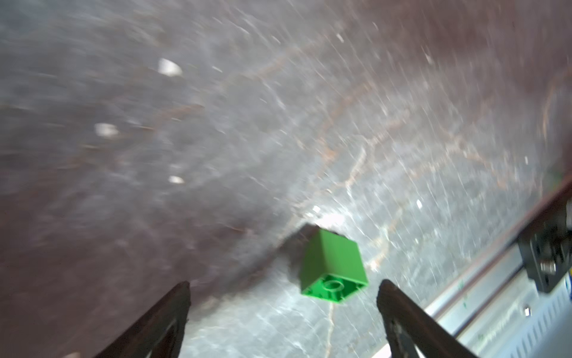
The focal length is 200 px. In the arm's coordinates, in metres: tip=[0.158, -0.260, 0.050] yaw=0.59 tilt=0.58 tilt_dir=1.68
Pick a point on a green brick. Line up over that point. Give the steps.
Green brick: at (332, 272)
Spot straight below the gripper: (262, 260)
Error right in the picture ≈ 0.035 m
Error up in the picture ≈ 0.000 m
Picture right, in the arm's axes = (cos(yaw), sin(yaw)) = (cos(0.59), sin(0.59)) = (0.831, 0.556)
Picture up, in the arm's axes = (-sin(yaw), cos(yaw)) = (-0.556, 0.831)
Move = error right * picture right + error up * picture up = 0.035 * (0.831, 0.556) + 0.000 * (-0.556, 0.831) = (0.029, 0.019) m
New position = tip + move = (0.158, -0.260) + (0.029, 0.019) = (0.187, -0.241) m
Length of the move = sqrt(0.029^2 + 0.019^2) = 0.035 m
Lined up before moving (within 0.02 m)? 0.035 >= 0.02, so no
